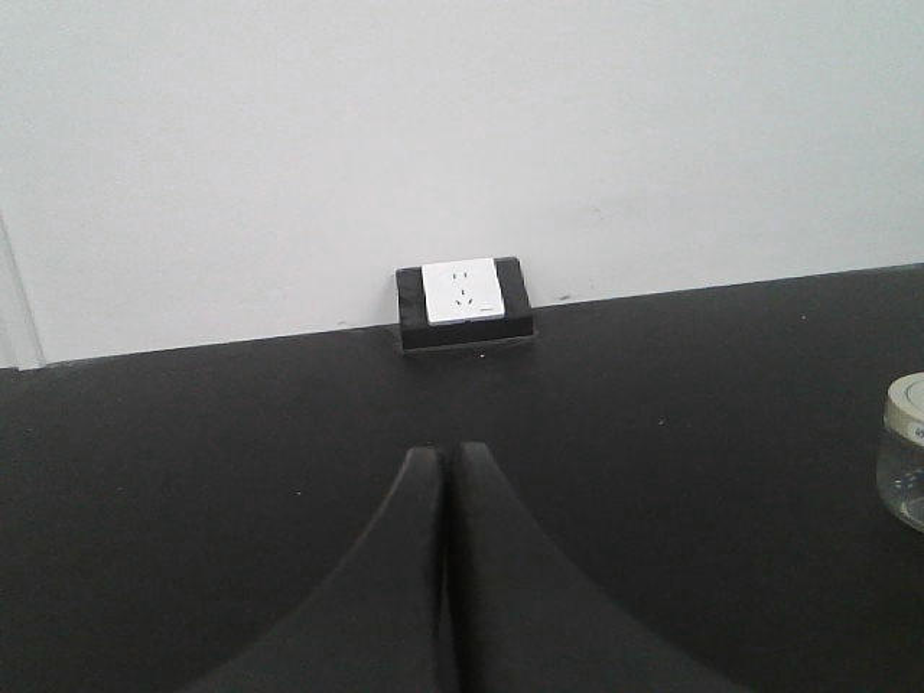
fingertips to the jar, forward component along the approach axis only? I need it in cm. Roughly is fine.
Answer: 25 centimetres
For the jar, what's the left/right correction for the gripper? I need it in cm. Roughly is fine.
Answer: 27 centimetres to the right
